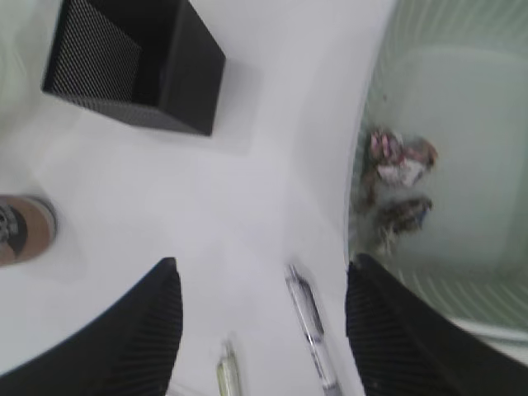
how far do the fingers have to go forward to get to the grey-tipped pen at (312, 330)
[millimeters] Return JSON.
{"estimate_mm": 126}

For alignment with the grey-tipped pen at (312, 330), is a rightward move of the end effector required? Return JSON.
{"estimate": true}

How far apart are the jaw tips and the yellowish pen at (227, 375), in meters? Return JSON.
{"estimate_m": 0.221}

